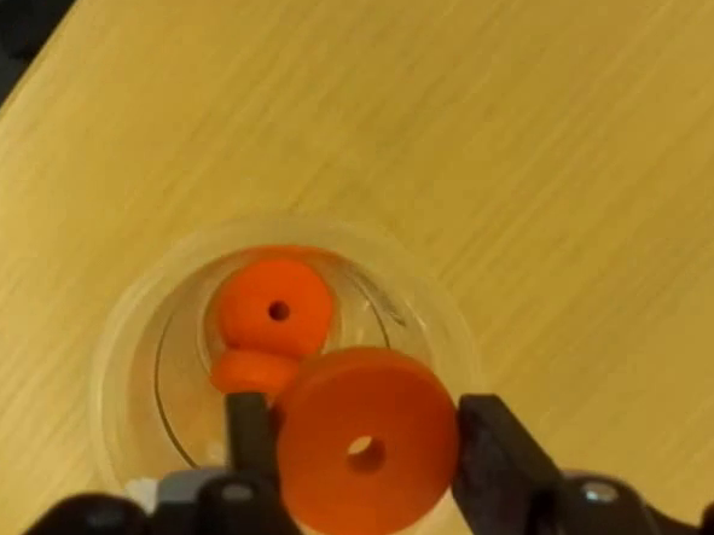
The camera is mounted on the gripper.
The z-distance from the camera to the spot at pixel (x=186, y=455) is 0.315 metres.
The 3D distance between the spot at pixel (x=186, y=455) and the spot at pixel (x=471, y=162) comes to 0.145 metres.
The segment joining the spot at pixel (x=59, y=388) and the spot at pixel (x=546, y=437) has a length of 0.179 metres.
The estimated depth of the spot at pixel (x=546, y=437) from the camera is 0.334 metres.
Straight-line distance, the spot at pixel (x=34, y=355) to the spot at pixel (x=265, y=134): 0.116 metres.
